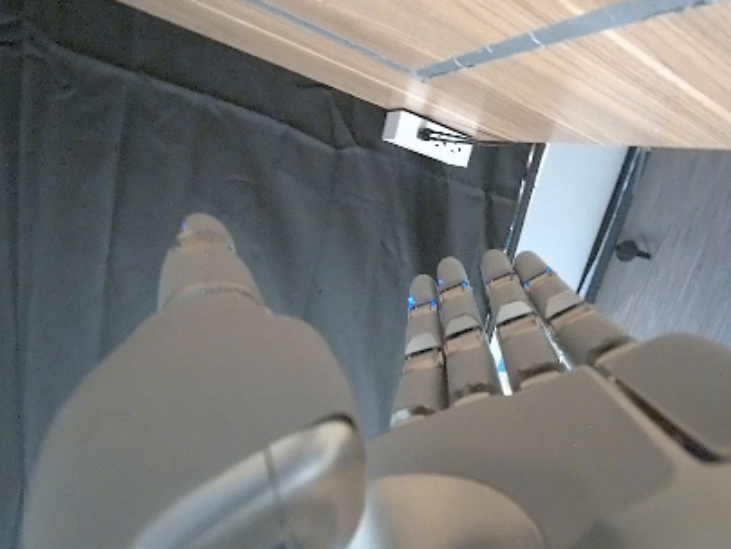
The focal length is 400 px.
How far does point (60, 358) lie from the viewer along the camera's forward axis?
2.183 ft

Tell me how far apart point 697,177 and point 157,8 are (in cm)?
163.7

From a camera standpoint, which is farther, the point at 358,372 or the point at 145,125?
the point at 358,372

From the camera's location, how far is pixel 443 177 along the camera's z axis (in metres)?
0.718

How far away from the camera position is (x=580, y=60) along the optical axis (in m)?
0.264

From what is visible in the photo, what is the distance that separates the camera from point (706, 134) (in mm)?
310

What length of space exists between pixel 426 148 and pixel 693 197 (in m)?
1.273

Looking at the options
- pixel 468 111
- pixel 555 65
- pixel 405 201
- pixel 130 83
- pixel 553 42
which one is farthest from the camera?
pixel 405 201

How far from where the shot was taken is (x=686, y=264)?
4.324ft

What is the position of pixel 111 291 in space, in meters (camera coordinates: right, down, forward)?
(-0.374, 0.026, 0.655)

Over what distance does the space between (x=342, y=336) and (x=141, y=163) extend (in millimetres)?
390

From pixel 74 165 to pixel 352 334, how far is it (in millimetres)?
462

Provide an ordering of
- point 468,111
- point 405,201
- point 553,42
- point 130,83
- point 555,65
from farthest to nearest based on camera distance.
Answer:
1. point 405,201
2. point 130,83
3. point 468,111
4. point 555,65
5. point 553,42

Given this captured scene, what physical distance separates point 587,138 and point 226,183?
1.667 ft

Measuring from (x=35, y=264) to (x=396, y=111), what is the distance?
0.559 metres

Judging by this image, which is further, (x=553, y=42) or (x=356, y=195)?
(x=356, y=195)

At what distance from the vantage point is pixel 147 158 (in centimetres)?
62.0

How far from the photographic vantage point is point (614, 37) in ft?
0.719

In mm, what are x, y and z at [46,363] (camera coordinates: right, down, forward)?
(-471, 126, 663)

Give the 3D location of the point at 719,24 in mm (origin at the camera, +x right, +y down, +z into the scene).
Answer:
(168, -109, 176)

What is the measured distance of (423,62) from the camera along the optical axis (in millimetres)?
386

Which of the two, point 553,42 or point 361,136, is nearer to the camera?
point 553,42

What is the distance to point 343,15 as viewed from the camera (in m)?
0.339
